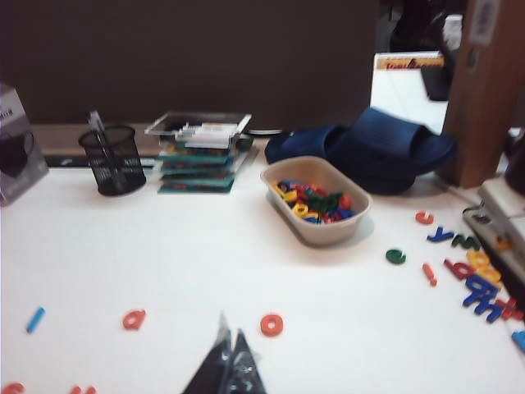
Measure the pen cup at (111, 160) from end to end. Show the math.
True size ≈ 11.1 cm
Edges: (105, 132), (120, 195)
Size in the image = √((120 - 105)² + (195 - 132)²) = 65 px
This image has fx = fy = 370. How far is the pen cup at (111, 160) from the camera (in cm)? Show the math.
Distance from the camera = focal length · true size / size in the image = 370 · 11.1 / 65 = 63.2 cm
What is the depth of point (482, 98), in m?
0.514
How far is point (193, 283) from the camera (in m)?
0.460
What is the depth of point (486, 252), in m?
0.471
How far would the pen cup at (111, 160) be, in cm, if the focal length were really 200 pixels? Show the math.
Distance from the camera = focal length · true size / size in the image = 200 · 11.1 / 65 = 34.2 cm
